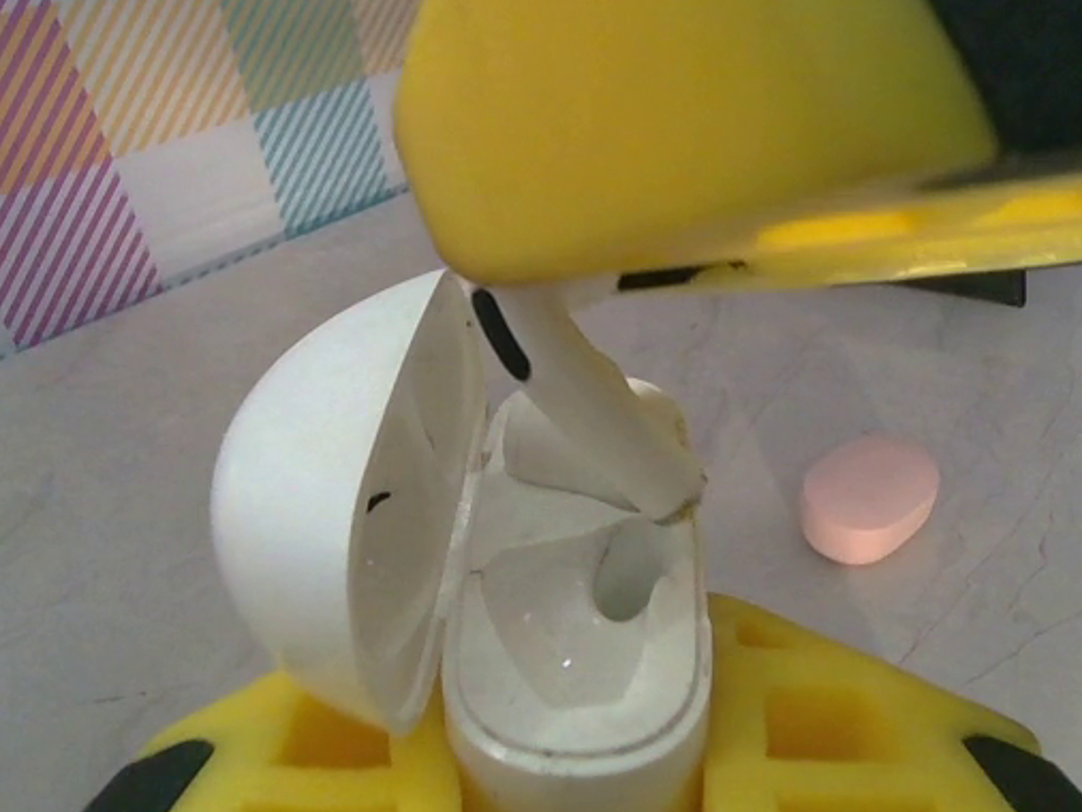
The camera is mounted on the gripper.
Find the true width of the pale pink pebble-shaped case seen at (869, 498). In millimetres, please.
44 millimetres
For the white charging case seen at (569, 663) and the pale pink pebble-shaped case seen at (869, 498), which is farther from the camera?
the pale pink pebble-shaped case
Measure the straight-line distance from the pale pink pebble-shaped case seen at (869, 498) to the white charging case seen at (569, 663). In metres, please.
0.283 metres
